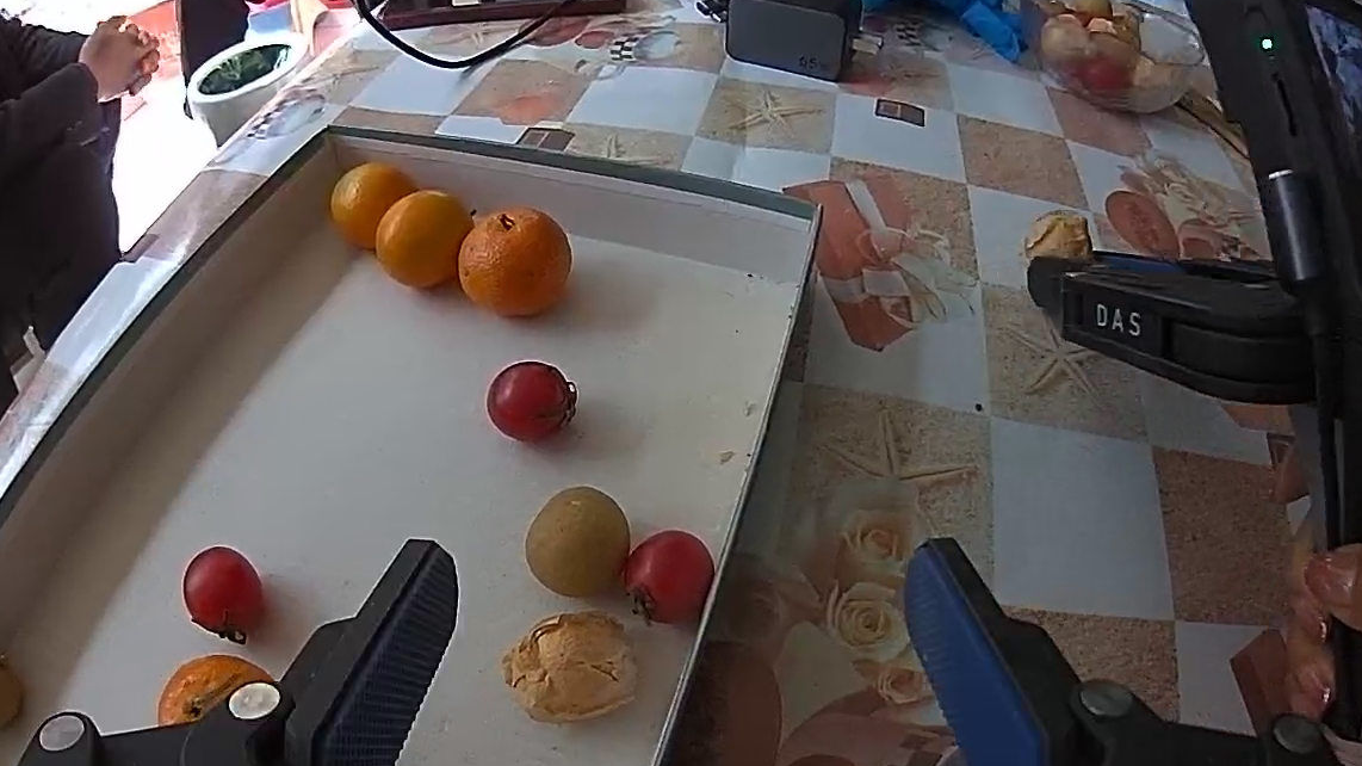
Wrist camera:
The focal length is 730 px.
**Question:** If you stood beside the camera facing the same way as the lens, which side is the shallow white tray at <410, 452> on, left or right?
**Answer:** left

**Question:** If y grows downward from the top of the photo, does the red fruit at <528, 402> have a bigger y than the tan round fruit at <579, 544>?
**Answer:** no

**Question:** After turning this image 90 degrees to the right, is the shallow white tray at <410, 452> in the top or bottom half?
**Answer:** top

